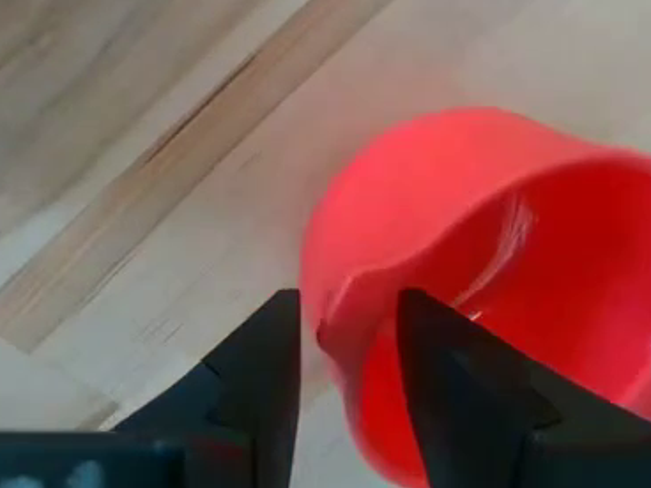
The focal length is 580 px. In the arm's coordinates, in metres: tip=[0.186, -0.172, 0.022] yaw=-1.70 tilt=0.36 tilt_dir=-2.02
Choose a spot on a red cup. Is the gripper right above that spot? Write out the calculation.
Red cup: pixel (536, 223)
Where the gripper would land: (355, 317)
Gap right in the picture ≈ 0.055 m
Gap up in the picture ≈ 0.002 m
Picture right, in the arm's axes = (cos(yaw), sin(yaw)) = (cos(-1.70), sin(-1.70)) = (-0.129, -0.992)
Picture up, in the arm's axes = (-sin(yaw), cos(yaw)) = (0.992, -0.129)
Move = gap right × picture right + gap up × picture up = 0.055 × (-0.129, -0.992) + 0.002 × (0.992, -0.129) = (-0.005, -0.055) m
Goal = tip + move = (0.186, -0.172) + (-0.005, -0.055) = (0.181, -0.227) m
Length of the move = √((-0.005)² + (-0.055)²) = 0.055 m
Lined up (within 0.02 m)? 0.055 ≥ 0.02, so no
